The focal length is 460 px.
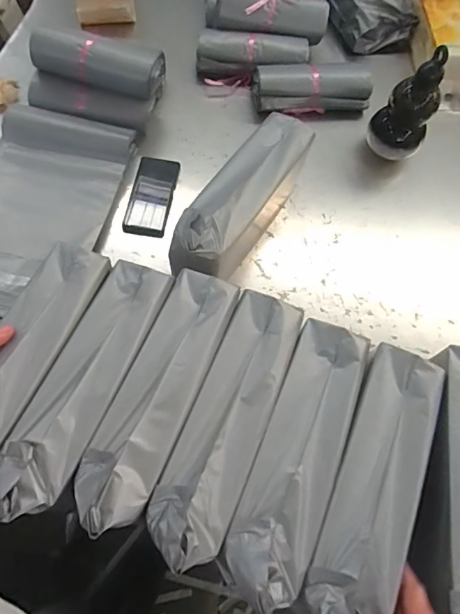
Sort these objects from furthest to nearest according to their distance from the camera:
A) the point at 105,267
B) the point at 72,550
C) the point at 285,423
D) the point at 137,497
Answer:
the point at 72,550
the point at 105,267
the point at 285,423
the point at 137,497

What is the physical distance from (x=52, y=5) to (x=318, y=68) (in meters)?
0.703

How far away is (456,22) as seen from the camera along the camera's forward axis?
0.978 metres

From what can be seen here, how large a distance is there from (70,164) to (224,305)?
0.434 m

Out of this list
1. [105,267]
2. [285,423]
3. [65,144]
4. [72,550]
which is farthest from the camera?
[72,550]

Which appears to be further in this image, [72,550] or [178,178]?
[72,550]

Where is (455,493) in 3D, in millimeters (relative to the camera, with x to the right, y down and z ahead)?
(251, 206, 556)

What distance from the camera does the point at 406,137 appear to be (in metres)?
0.870

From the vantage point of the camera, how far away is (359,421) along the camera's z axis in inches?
22.13

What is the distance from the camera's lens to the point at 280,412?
56.2cm

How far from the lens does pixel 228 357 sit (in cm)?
58.5

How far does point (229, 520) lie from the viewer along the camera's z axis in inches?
19.98

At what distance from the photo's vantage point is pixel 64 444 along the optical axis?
508mm

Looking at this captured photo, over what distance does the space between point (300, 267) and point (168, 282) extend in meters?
0.277

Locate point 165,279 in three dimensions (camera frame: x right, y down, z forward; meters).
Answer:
(-0.087, -0.037, 0.608)

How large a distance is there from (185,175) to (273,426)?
0.504 m

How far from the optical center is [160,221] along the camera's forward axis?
0.808 metres

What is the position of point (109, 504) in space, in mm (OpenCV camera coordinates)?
(-125, 200, 484)

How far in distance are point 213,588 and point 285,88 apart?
126.2 centimetres

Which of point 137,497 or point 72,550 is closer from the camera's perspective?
point 137,497

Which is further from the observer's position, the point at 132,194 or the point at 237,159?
the point at 132,194

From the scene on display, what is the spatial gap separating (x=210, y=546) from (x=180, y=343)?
21.6 centimetres

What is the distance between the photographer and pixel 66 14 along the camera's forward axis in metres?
1.074
